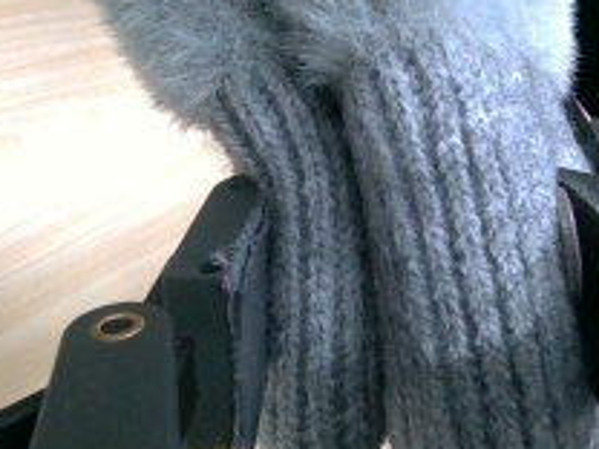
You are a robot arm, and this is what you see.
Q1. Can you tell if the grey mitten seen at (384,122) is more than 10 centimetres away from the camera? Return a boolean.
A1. False

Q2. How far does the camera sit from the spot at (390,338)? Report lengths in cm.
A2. 8.4

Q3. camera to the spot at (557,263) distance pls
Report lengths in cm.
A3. 8.1

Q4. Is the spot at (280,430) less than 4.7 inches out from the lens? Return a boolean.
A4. True

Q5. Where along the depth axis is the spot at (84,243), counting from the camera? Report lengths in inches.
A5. 10.4

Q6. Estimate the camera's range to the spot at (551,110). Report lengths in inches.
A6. 3.4

